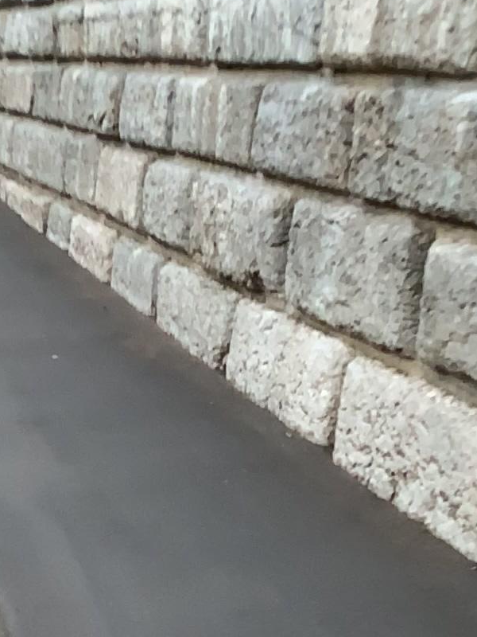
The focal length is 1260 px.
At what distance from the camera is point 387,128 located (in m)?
4.29

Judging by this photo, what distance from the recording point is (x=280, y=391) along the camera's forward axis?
496 cm

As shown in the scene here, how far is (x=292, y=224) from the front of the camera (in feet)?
16.1

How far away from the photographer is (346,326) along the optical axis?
454 centimetres

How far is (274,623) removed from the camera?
3222 mm

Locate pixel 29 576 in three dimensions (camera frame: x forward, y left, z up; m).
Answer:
(3.43, 0.57, -0.71)

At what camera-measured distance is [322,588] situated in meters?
3.44

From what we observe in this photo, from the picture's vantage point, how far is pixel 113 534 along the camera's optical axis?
12.3 ft

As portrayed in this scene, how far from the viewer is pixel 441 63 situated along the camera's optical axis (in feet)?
13.1

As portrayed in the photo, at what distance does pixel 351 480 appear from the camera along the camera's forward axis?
14.1ft
